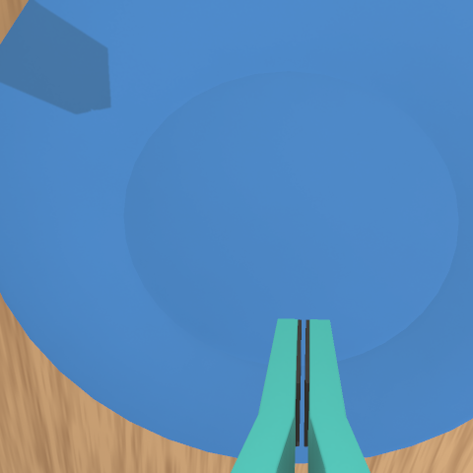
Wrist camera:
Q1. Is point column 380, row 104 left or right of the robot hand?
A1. Right

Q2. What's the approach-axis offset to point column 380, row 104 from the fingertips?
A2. Around 75 mm

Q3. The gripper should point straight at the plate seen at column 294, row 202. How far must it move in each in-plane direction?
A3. Left by 4 mm, then up by 5 mm

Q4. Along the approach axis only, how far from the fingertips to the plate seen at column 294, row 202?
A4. Around 75 mm

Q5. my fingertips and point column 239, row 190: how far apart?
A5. Around 79 mm

